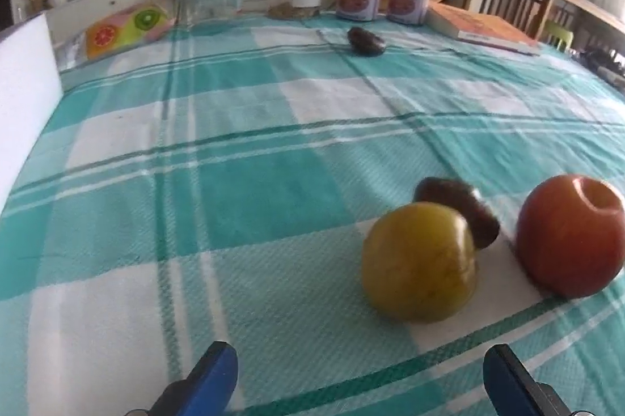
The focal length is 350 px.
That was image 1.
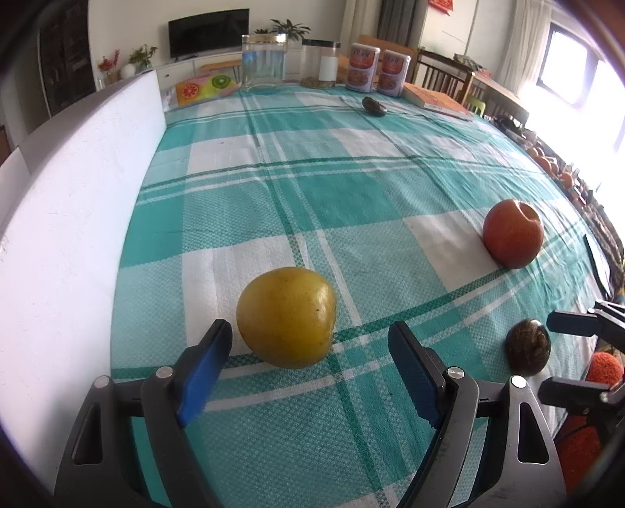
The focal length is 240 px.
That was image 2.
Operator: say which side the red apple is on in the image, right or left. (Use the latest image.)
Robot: right
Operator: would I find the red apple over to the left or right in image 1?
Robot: right
